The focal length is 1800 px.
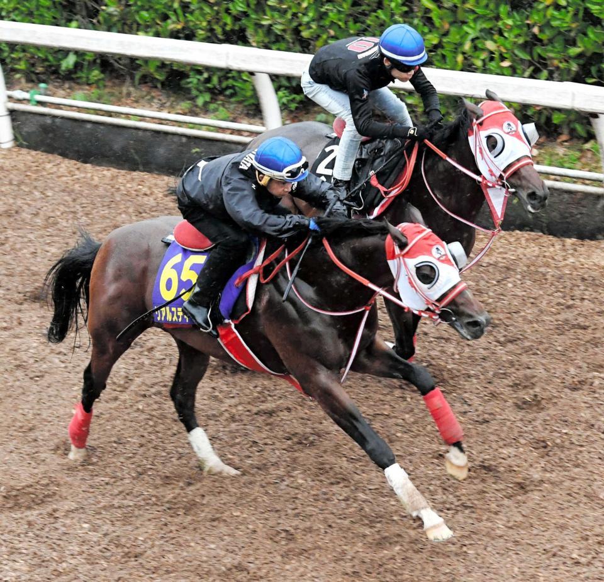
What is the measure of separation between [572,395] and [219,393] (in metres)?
2.45

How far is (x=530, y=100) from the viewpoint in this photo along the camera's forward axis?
1462cm

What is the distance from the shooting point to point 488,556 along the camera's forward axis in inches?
356

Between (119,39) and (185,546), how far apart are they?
30.0ft

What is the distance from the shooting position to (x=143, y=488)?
10609mm

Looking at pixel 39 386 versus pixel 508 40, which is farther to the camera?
pixel 508 40

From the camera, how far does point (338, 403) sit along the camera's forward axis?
9109 millimetres

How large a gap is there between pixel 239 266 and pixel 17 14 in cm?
1107

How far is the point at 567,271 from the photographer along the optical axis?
14711mm

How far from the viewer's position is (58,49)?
19.6m

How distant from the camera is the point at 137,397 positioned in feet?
40.9

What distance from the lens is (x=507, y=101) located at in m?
14.7

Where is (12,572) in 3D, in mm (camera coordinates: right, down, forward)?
(-1459, 1417, 9070)

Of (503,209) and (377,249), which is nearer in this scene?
(377,249)

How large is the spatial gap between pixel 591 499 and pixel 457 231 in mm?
2453

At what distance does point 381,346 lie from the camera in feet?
32.2

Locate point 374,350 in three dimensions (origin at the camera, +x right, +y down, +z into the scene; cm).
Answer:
(39, 32, 977)

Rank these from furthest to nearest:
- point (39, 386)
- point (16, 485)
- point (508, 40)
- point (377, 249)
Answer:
point (508, 40) → point (39, 386) → point (16, 485) → point (377, 249)

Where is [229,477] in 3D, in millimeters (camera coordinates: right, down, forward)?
(-436, 1115, 10781)

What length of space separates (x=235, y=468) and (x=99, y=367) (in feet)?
3.40

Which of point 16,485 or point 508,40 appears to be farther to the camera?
point 508,40

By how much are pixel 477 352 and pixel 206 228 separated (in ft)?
12.2

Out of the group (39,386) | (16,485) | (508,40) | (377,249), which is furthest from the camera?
(508,40)
